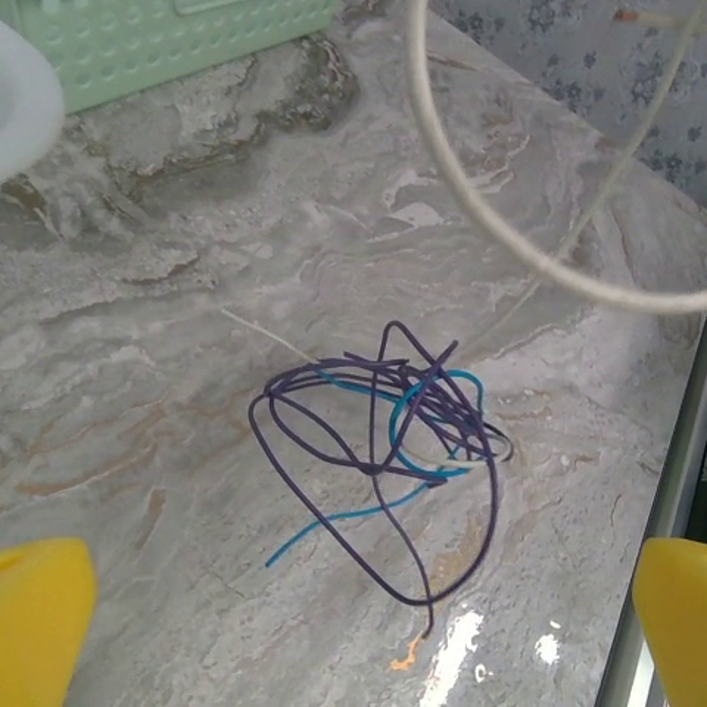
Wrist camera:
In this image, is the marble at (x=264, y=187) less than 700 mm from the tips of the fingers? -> Yes
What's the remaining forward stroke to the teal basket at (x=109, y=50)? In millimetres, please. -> Approx. 264 mm
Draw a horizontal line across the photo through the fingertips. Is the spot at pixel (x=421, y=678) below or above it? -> Below
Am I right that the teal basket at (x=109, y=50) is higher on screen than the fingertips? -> Yes
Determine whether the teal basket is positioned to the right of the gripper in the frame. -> No
